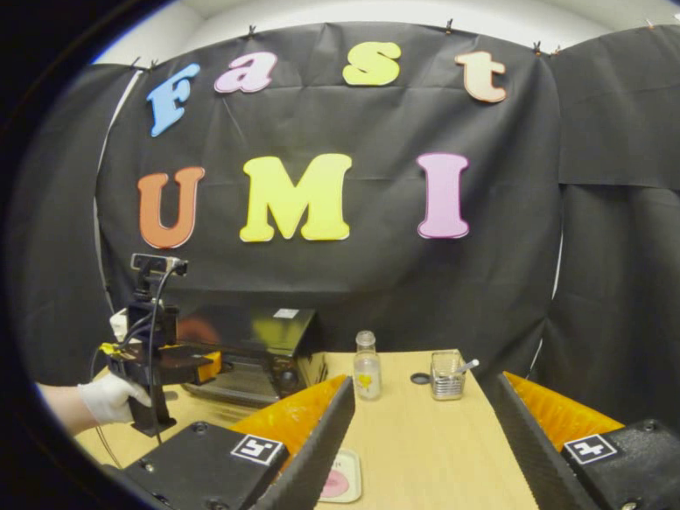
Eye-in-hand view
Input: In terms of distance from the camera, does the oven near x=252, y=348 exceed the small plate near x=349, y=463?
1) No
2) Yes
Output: 2
